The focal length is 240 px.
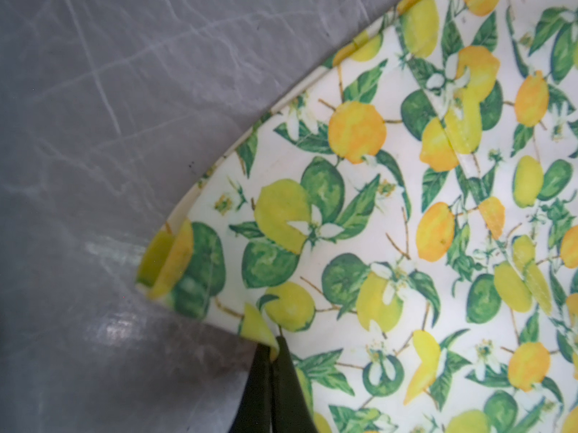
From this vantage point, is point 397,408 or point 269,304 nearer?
point 269,304

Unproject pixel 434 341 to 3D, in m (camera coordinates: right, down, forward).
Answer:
(0.066, 0.053, 0.117)

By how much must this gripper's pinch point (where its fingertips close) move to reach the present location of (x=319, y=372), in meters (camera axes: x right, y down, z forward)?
(0.018, 0.010, 0.005)

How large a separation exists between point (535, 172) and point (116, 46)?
18.8 centimetres

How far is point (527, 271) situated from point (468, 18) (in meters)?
0.117

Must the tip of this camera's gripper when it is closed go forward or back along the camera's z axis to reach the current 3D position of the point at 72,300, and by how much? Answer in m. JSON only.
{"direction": "back", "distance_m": 0.019}

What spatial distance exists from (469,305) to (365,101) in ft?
0.335

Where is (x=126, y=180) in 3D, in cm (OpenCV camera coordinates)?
(-5.5, -1.1, 7.8)

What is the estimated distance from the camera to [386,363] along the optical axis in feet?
0.359

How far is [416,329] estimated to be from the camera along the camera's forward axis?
0.113 metres

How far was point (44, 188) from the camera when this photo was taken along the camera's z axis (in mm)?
71

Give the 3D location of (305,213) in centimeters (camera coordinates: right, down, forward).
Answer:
(0.6, -0.1, 9.4)

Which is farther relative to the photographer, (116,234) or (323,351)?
(323,351)

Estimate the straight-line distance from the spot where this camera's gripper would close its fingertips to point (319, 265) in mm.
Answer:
36

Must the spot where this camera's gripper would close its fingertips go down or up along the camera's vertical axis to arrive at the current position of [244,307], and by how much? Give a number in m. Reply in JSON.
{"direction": "up", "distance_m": 0.018}

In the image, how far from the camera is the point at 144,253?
0.081 m

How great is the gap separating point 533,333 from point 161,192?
0.189m

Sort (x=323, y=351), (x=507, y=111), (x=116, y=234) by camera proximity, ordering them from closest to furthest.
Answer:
(x=116, y=234)
(x=323, y=351)
(x=507, y=111)

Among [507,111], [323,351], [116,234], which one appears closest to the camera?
[116,234]

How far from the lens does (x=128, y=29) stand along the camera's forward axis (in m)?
0.073

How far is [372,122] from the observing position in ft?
0.330

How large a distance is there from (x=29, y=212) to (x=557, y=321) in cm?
23.9

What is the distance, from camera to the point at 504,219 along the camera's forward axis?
0.410ft

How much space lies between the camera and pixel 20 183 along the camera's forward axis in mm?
69

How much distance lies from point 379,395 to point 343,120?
11.1 centimetres

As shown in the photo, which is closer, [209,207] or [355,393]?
[209,207]

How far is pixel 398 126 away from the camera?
104 millimetres
